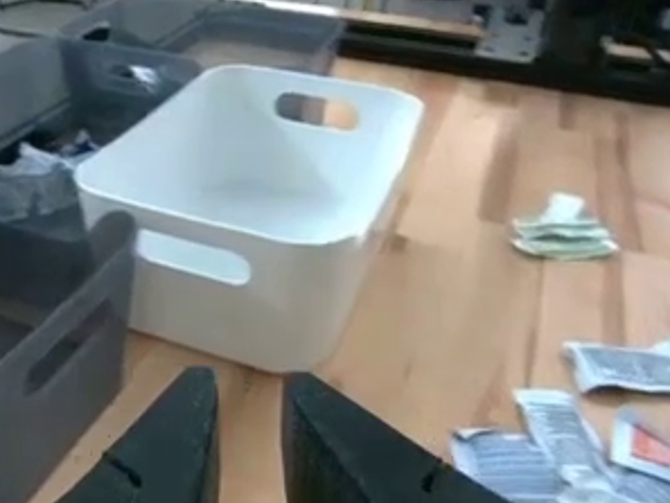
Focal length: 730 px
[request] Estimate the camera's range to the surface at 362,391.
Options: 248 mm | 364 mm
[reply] 364 mm
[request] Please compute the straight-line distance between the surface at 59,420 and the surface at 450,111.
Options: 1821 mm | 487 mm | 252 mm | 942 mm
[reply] 487 mm
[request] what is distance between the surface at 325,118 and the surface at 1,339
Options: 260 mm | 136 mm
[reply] 260 mm
